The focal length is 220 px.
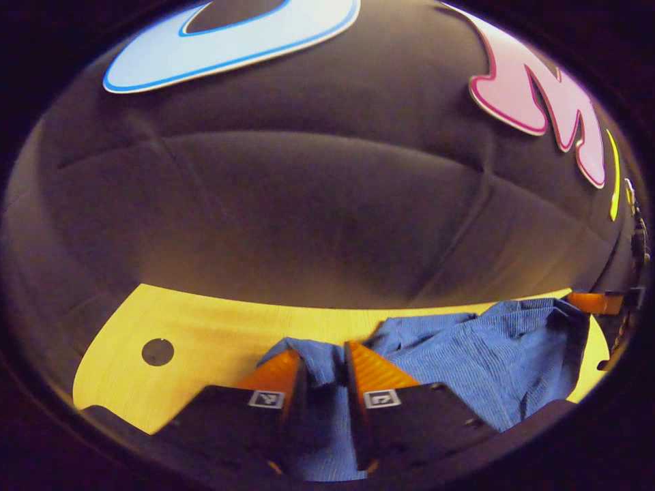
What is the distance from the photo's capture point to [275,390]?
7.3cm

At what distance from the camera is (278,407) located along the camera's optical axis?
5.5 centimetres

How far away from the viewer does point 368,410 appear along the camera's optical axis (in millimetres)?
53

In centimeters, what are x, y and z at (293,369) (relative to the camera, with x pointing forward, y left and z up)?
(9.6, 1.8, -7.4)

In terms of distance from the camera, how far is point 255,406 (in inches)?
2.13

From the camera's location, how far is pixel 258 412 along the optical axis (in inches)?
1.98

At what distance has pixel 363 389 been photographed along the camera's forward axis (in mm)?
75

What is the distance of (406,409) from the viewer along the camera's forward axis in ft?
0.166

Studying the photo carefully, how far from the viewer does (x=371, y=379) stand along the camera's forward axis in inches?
3.33

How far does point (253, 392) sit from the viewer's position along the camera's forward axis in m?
0.064
